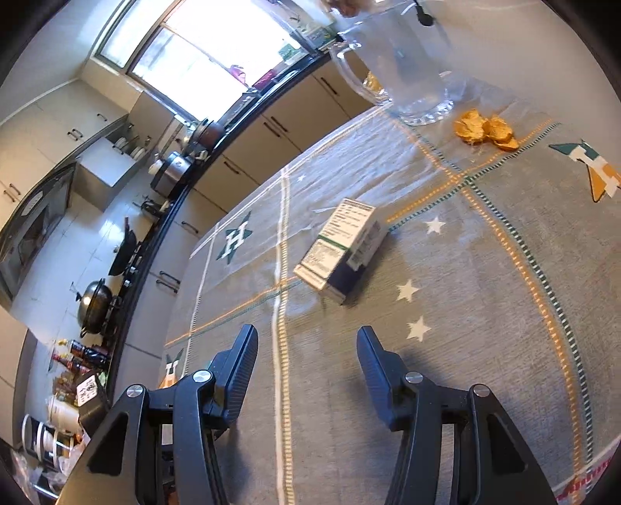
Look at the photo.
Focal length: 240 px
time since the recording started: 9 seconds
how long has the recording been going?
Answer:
it's been going for 9 seconds.
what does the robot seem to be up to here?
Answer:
it seems to be reaching toward the small box on the table, maybe to pick it up.
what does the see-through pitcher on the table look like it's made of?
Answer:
it looks like clear glass or plastic.
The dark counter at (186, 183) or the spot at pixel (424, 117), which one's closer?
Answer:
the spot at pixel (424, 117)
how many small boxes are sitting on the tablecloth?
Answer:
just one
